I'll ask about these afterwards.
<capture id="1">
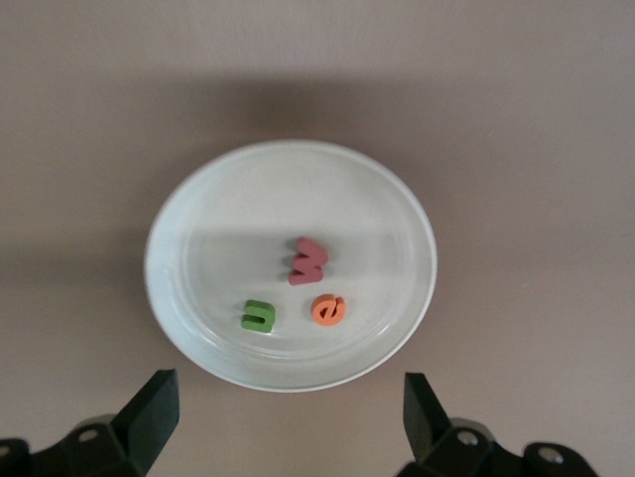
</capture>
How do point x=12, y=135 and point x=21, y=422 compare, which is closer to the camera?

point x=12, y=135

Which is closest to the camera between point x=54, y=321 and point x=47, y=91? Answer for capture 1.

point x=47, y=91

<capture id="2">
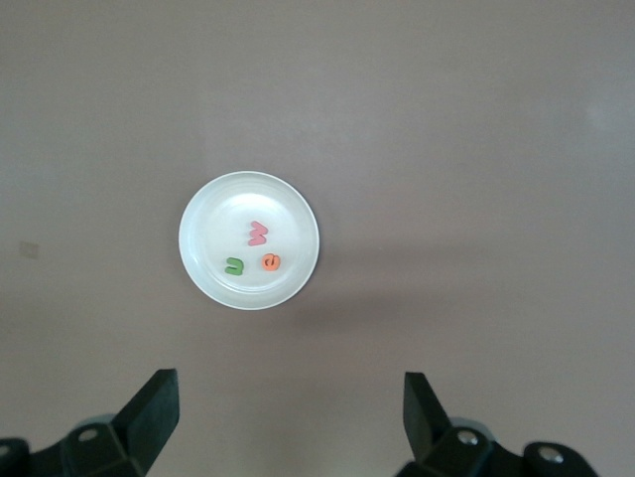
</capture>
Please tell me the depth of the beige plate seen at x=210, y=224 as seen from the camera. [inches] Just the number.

22.1

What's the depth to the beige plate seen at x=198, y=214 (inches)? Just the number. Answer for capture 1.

10.1

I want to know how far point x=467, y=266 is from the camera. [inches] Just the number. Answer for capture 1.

11.8

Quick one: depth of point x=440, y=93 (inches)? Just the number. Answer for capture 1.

9.5

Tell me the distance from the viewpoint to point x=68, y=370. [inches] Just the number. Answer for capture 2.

23.7

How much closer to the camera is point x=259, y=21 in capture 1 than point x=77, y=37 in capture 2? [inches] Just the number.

12.2

